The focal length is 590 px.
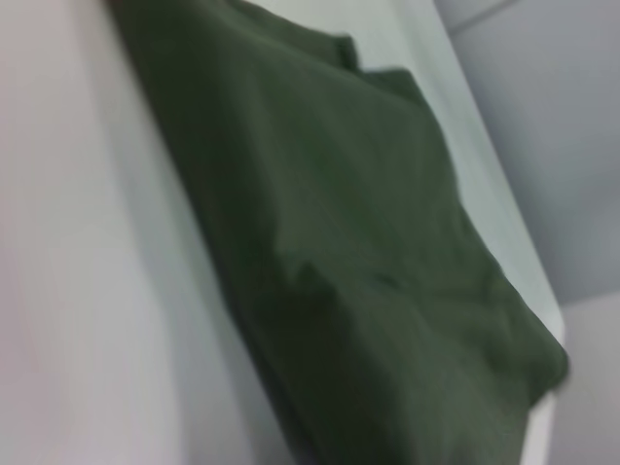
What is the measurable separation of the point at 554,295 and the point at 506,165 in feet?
0.614

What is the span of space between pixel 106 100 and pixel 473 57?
69.5 centimetres

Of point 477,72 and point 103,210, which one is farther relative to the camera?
point 477,72

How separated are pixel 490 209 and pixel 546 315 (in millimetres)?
158

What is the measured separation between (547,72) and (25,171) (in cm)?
74.1

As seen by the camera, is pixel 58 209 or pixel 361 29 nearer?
pixel 58 209

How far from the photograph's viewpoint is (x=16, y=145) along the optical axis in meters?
0.167

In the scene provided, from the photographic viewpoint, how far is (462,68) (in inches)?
31.99

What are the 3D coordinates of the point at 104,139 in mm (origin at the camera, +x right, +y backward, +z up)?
(-67, -194, 30)

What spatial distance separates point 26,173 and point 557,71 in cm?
74.2

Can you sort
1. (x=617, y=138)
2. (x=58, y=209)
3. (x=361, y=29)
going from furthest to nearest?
1. (x=617, y=138)
2. (x=361, y=29)
3. (x=58, y=209)

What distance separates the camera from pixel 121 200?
19.1cm

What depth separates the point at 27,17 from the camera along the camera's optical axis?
7.26 inches

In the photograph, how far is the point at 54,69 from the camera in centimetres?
18.6

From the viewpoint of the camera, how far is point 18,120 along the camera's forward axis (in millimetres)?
170

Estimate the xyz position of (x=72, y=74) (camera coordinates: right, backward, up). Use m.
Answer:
(-0.076, -0.192, 0.051)

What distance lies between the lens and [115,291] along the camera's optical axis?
177 millimetres

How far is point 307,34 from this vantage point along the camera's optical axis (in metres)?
0.362

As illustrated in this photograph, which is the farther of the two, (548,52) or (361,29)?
(548,52)

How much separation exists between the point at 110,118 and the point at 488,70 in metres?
0.697

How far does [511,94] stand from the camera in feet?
2.608

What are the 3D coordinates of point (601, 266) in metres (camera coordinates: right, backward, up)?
(0.380, -0.786, -0.044)

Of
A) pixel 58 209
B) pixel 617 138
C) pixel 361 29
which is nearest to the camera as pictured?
pixel 58 209
